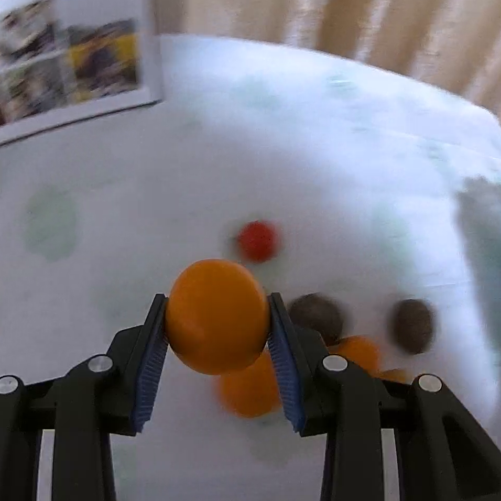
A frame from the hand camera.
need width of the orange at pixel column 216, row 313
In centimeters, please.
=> About 3.4 cm across.
